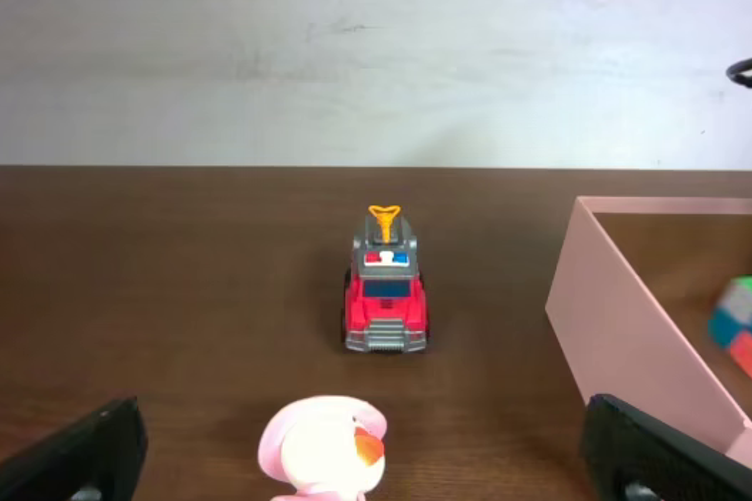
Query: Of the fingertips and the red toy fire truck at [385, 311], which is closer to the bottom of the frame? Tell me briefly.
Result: The fingertips are closer to the bottom edge than the red toy fire truck at [385, 311].
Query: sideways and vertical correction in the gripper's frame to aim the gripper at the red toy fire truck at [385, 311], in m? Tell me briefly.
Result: Move the gripper 0.013 metres right and 0.105 metres down.
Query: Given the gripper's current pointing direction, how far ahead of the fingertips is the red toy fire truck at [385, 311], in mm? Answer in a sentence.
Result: Ignoring sideways offset, the red toy fire truck at [385, 311] is ahead of the fingertips along the approach axis by 204 millimetres.
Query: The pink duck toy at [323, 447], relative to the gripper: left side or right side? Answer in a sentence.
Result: Compared with the jaws, the pink duck toy at [323, 447] is off to the left.
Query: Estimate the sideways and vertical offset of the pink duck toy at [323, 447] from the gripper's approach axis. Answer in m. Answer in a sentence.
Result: It's 0.021 metres left and 0.113 metres down in the gripper's frame.
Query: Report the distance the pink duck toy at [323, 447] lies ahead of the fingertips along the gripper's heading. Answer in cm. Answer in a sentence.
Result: Measured along the approach axis, the fingertips are short of the pink duck toy at [323, 447] by 9.4 centimetres.
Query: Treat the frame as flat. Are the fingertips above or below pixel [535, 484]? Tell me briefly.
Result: The fingertips appear above pixel [535, 484] in the frame.
